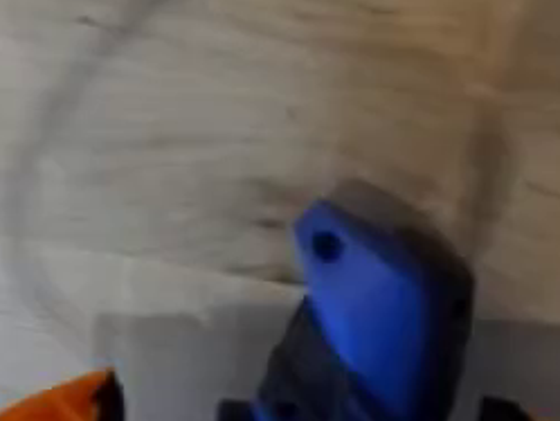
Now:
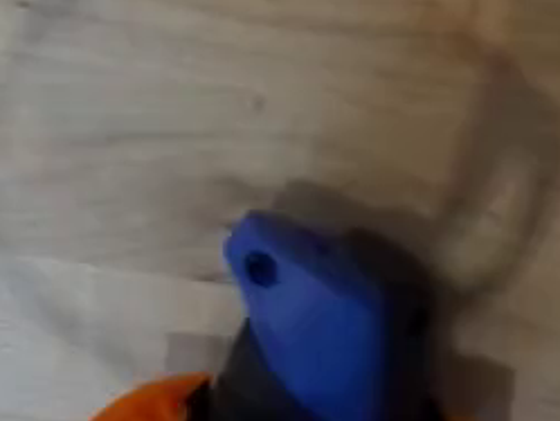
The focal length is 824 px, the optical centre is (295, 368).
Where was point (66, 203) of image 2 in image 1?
[112, 200]
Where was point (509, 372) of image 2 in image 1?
[508, 361]
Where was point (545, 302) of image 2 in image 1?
[541, 297]
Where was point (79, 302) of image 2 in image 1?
[118, 292]
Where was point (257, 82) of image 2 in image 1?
[291, 94]
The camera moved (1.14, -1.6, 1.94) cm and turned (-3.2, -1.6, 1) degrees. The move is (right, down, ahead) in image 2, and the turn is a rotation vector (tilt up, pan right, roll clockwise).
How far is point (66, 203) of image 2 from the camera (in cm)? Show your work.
Same point in image 1: (112, 200)
Lens distortion: small
With the camera's turn undone = (112, 200) rotated by (3.2, 1.6, -1) degrees = (130, 156)
Parallax in x = 130 - 66 = 64 px
Pixels from centre = 130 - 295 = -165 px
Depth = (focal length * move right - pixels from centre * move ahead) / parallax = (824 * 1.14 - (-165) * 1.94) / 64 = (939.36 - (-320.1)) / 64 = 1259.46 / 64 = 19.7 cm
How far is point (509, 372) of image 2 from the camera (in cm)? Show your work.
Same point in image 1: (508, 361)
Lens distortion: small
With the camera's turn undone = (508, 361) rotated by (3.2, 1.6, -1) degrees = (533, 311)
Parallax in y = 311 - 372 = -61 px
Pixels from centre = 311 - 368 = -57 px
Depth = (focal length * move down - pixels from centre * move ahead) / parallax = (824 * (-1.6) - (-57) * 1.94) / (-61) = (-1318.4 - (-110.58)) / (-61) = -1207.82 / (-61) = 19.8 cm
